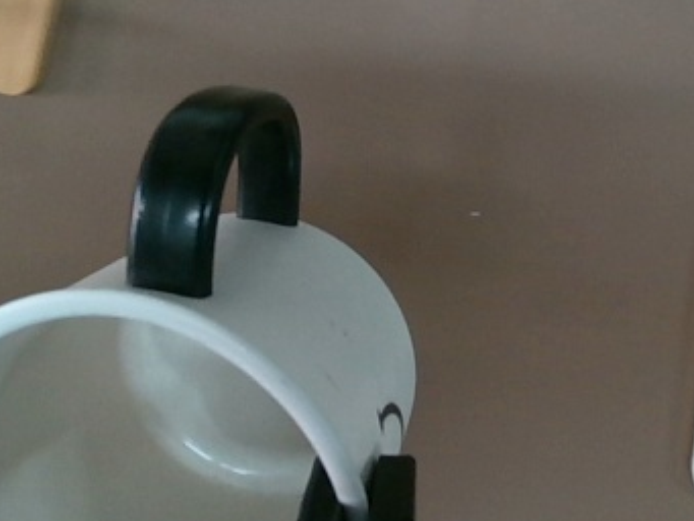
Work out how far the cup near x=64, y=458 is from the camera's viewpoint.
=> about 210 millimeters
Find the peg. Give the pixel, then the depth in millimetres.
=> peg not found
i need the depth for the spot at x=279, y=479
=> about 234 millimeters
